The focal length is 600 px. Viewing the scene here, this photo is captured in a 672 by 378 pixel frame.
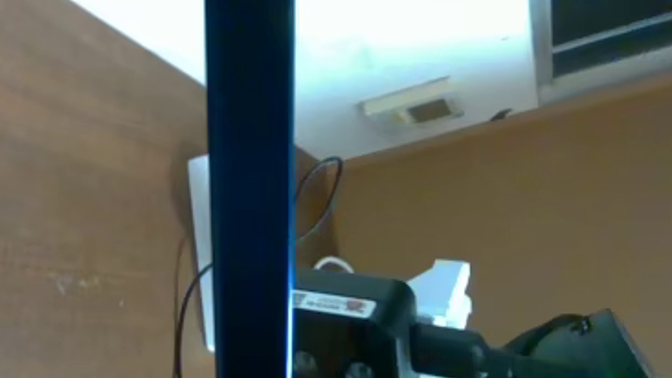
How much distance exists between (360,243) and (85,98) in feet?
2.037

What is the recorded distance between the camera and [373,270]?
3.301ft

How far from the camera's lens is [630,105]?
92.8 centimetres

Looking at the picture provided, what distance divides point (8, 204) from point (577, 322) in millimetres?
350

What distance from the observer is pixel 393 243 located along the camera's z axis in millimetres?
1007

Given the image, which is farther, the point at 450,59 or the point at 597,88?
the point at 597,88

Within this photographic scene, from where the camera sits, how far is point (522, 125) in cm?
97.8

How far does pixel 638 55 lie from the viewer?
93.0 centimetres

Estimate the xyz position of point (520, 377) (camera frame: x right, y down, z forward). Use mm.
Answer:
(71, 73, 239)

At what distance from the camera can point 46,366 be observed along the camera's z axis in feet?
1.255

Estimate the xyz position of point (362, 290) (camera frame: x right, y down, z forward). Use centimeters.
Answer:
(0.7, 3.1, 18.0)

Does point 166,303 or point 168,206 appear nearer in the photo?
point 166,303

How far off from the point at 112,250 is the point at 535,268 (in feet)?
2.142

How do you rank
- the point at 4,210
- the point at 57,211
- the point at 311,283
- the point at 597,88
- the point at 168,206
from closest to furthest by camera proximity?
the point at 311,283
the point at 4,210
the point at 57,211
the point at 168,206
the point at 597,88

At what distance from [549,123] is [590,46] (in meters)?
0.133

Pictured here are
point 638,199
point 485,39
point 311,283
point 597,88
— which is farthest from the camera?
point 597,88

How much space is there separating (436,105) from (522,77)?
0.381 ft

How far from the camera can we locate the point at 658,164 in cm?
89.4

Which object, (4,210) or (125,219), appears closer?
(4,210)

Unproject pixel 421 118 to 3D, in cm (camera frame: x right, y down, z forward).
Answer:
(12.2, -10.3, 90.7)

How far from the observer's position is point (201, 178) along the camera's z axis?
2.024ft

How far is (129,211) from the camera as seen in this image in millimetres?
509

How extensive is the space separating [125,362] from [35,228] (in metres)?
0.133
